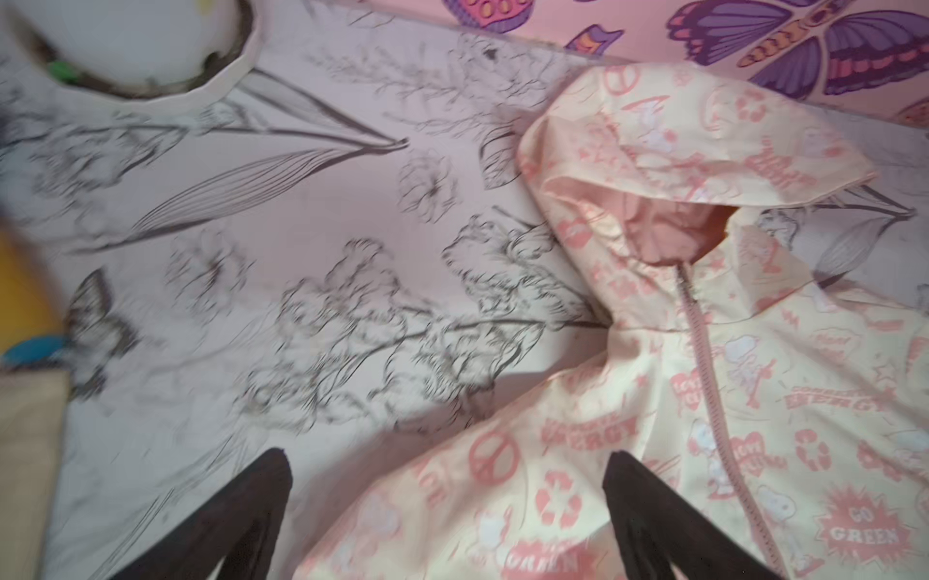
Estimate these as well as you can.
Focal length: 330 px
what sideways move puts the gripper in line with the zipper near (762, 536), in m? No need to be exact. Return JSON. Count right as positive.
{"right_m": 0.24}
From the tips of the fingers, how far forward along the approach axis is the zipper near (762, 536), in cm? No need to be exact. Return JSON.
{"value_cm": 8}
